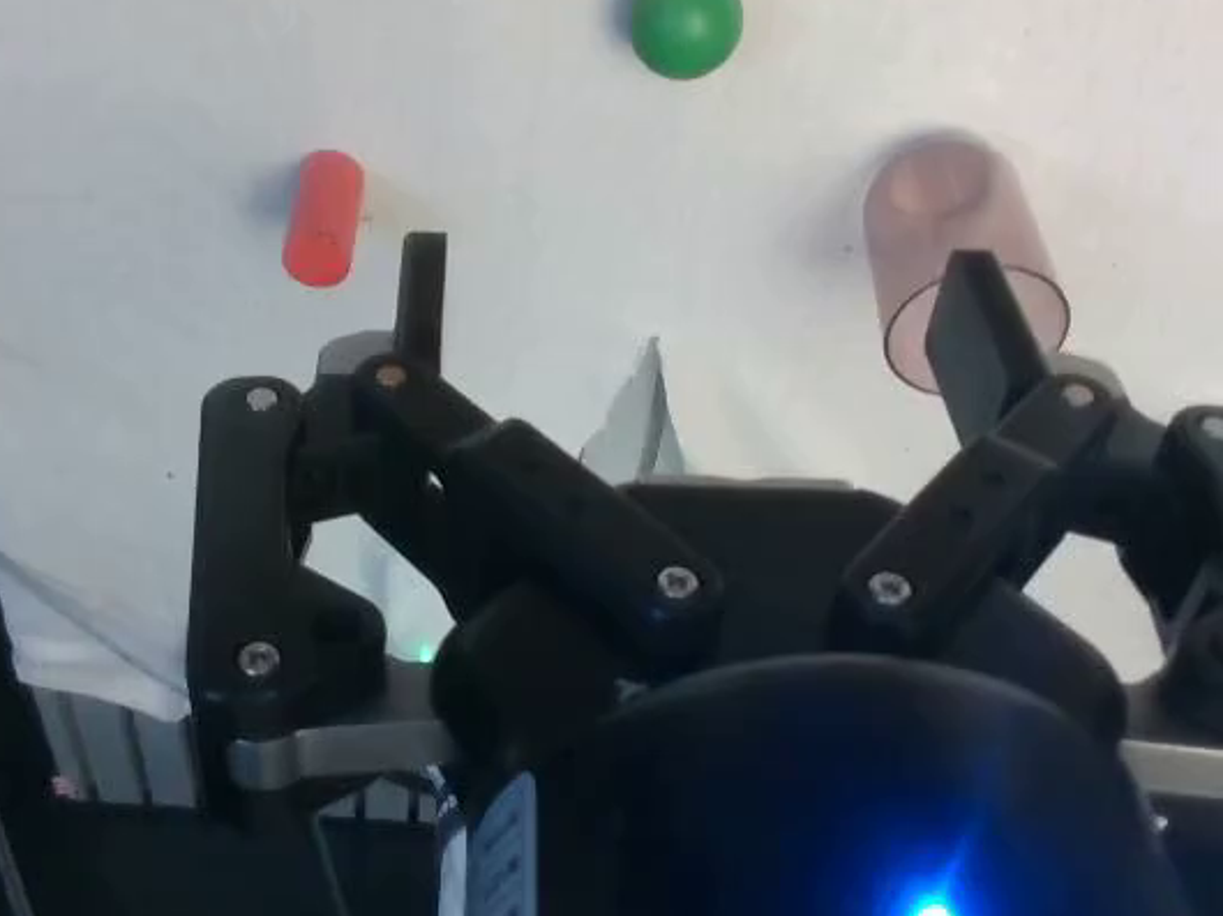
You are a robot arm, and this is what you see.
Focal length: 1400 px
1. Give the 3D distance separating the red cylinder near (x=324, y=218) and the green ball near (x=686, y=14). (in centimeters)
Roughly 17 centimeters
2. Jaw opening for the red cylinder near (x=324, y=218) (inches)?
Roughly 1 inch
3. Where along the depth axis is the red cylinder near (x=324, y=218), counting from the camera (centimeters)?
Roughly 58 centimeters
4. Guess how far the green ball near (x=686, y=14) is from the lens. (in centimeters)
Roughly 52 centimeters
